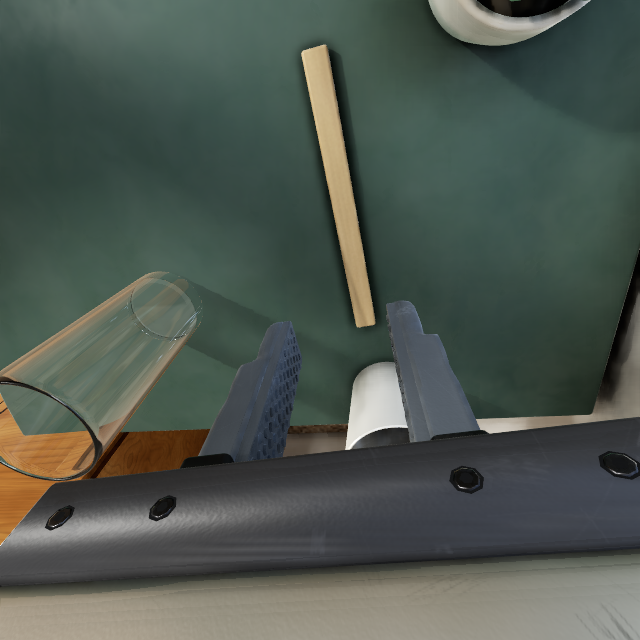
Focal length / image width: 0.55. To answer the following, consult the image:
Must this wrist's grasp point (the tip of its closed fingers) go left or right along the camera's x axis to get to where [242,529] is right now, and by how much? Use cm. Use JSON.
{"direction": "left", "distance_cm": 2.1}

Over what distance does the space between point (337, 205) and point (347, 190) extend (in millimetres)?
12

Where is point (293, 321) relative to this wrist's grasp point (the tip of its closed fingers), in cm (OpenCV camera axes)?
(-3.2, -0.4, 15.4)

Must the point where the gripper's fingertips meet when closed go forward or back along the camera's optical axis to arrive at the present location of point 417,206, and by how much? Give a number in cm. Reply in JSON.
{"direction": "forward", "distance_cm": 10.5}

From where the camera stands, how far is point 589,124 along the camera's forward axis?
0.746 feet

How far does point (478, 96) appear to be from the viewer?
225 mm

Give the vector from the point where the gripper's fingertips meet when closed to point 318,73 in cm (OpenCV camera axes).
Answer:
(-1.0, -15.4, 6.7)

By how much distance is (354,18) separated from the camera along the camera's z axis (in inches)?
8.33

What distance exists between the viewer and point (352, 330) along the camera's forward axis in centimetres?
30.6

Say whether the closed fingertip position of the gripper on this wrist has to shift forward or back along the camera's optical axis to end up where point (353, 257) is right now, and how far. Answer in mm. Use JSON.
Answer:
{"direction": "forward", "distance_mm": 118}

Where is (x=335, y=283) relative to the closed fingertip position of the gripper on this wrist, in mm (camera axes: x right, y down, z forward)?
(3, -34, 135)

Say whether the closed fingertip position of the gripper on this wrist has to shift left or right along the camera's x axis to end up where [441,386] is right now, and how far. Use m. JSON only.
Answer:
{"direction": "right", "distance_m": 0.022}

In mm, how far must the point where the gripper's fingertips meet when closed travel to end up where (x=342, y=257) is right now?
131

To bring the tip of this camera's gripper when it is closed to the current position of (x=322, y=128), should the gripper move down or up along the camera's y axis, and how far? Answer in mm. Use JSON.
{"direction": "up", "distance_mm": 128}

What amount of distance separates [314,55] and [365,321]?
181mm

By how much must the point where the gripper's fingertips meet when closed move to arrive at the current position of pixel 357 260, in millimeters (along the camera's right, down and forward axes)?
(19, -50, 118)

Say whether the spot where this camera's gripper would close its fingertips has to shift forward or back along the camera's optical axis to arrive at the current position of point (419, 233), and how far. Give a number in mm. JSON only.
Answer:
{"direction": "forward", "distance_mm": 113}

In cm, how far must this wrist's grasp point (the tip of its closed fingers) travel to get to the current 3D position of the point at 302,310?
15.1

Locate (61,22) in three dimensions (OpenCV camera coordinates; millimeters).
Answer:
(-158, -182, 222)
